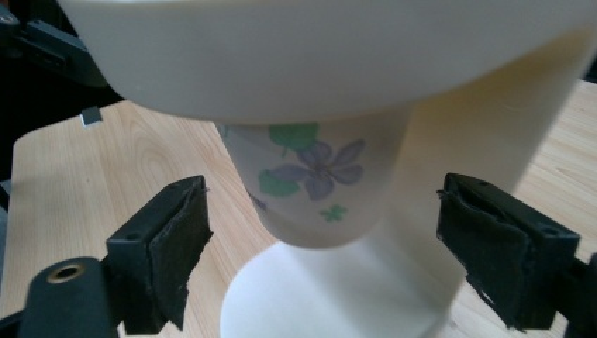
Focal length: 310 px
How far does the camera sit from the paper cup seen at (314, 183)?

It's roughly 8.3 cm from the lens.

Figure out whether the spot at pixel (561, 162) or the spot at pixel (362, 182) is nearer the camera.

The spot at pixel (362, 182) is nearer.

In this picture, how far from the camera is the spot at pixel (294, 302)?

About 18.6 cm.

